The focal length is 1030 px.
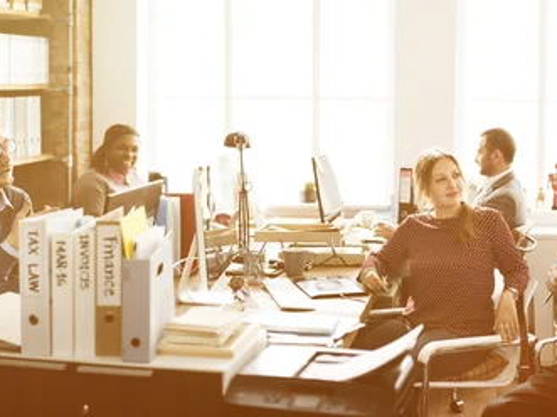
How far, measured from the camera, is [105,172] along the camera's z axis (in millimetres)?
5824

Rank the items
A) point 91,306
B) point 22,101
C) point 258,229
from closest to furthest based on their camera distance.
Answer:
1. point 91,306
2. point 258,229
3. point 22,101

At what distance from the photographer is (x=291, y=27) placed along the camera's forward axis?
6.79 m

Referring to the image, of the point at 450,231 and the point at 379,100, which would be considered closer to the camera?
the point at 450,231

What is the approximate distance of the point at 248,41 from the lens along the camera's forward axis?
269 inches

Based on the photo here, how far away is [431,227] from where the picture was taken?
402cm

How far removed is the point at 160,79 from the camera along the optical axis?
6.93m

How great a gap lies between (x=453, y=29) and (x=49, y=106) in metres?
2.54

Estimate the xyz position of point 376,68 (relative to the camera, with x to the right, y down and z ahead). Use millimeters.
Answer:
(648, -933, 6784)

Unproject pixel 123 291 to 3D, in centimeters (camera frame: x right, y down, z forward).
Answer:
(-37, 20, 248)

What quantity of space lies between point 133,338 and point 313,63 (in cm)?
455

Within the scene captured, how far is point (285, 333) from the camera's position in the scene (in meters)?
3.15

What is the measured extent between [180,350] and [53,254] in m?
0.38

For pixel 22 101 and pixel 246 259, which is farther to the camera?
pixel 22 101

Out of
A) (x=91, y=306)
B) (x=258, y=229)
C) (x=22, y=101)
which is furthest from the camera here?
(x=22, y=101)

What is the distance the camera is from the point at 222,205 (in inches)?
179

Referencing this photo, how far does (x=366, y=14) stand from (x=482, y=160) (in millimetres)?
1647

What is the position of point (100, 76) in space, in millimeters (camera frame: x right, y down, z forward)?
(-1145, -850, 6662)

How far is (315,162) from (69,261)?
278 cm

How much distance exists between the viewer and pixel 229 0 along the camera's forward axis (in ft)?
22.3

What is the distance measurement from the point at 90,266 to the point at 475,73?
4676mm

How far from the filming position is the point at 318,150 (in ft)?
22.4

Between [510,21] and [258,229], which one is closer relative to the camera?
[258,229]
